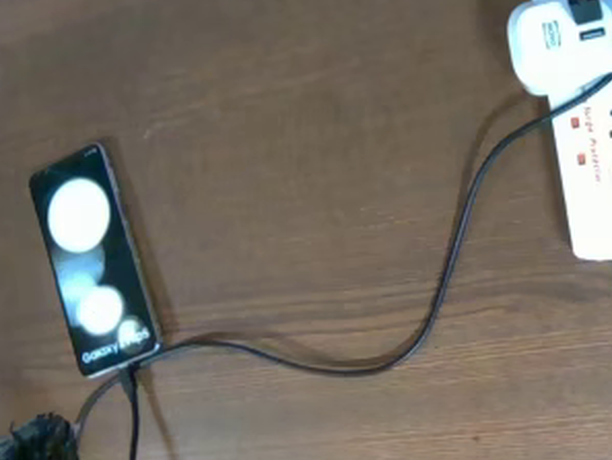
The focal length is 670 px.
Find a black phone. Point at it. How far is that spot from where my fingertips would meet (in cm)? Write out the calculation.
Where the fingertips would meet: pixel (402, 456), depth: about 9.5 cm
Black phone: pixel (73, 188), depth: about 50.6 cm
Ahead = object depth - fingertip depth = 50.6 - 9.5 = 41.1 cm
Right of the fingertips: about -25.1 cm
Down from the fingertips: about -5.1 cm
Total distance = sqrt(ahead^2 + right^2 + down^2) = sqrt(41.1^2 + (-25.1)^2 + (-5.1)^2) = 48.4 cm
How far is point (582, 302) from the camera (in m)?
0.415
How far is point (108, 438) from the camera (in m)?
0.493
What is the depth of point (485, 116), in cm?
44.0
